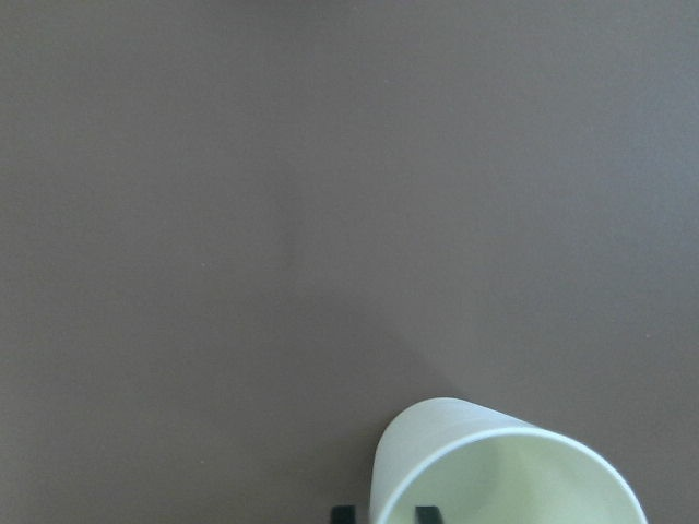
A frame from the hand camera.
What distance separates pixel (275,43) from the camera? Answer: Roughly 21.7 cm from the viewpoint.
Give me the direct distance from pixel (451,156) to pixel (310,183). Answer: About 6.2 cm.
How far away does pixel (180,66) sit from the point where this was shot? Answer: 21.4 cm from the camera.
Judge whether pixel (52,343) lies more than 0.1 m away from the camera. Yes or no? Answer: Yes.
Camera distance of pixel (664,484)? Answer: It's about 22.1 cm away.
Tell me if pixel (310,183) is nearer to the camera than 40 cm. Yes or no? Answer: Yes.
